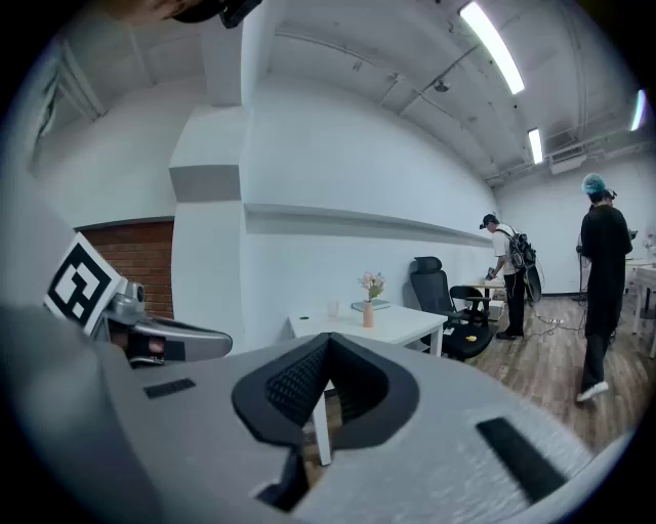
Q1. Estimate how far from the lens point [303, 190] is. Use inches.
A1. Its depth is about 38.5 inches.

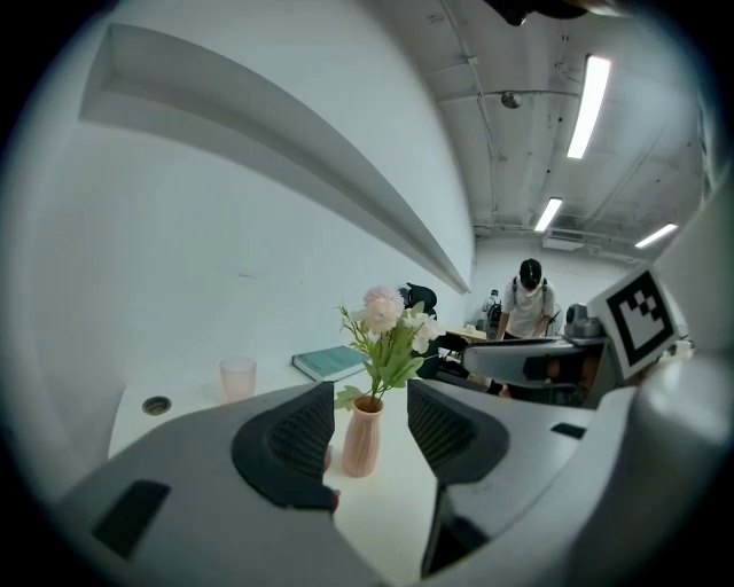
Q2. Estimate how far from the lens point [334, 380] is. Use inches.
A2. Its depth is about 19.2 inches.

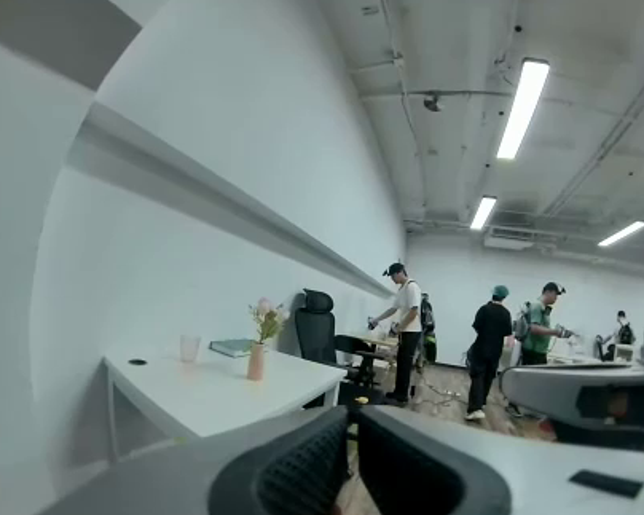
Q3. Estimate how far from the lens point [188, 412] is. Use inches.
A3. Its depth is about 18.7 inches.

